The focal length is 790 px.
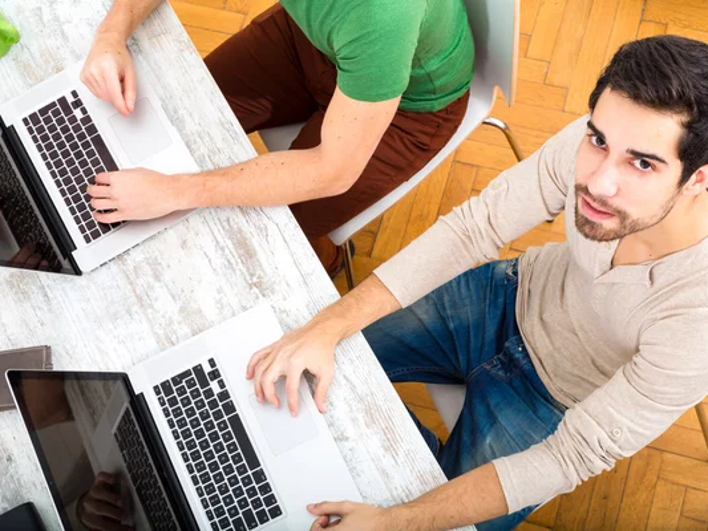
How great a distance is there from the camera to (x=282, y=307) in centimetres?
122

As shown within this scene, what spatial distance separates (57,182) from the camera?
4.31ft

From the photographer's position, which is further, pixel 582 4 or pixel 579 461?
pixel 582 4

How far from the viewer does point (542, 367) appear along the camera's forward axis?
1.40m

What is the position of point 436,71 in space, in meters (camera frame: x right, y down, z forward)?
(0.15, -0.35, 1.41)

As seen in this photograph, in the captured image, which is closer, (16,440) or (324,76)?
(16,440)

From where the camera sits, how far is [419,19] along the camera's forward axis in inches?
46.1

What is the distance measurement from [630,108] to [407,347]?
628 mm

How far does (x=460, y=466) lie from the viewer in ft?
4.44

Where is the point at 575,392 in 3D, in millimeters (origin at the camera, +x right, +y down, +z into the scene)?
(386, 220, 1358)

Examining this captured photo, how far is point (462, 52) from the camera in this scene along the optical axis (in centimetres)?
143

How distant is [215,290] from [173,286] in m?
0.07

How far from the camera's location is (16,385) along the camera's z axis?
3.42 ft

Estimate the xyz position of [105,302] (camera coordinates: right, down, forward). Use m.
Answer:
(-0.40, 0.06, 1.26)

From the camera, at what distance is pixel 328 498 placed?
111 cm

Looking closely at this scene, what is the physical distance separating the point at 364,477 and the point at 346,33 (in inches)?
25.6

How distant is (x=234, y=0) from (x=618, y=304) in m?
1.72

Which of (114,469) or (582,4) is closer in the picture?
(114,469)

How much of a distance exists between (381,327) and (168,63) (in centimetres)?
61

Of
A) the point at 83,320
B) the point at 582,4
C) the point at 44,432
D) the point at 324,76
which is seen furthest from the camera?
the point at 582,4

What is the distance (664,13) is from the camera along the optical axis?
229cm

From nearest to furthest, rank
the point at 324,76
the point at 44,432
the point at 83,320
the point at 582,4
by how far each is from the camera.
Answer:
the point at 44,432, the point at 83,320, the point at 324,76, the point at 582,4

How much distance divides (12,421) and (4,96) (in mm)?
567
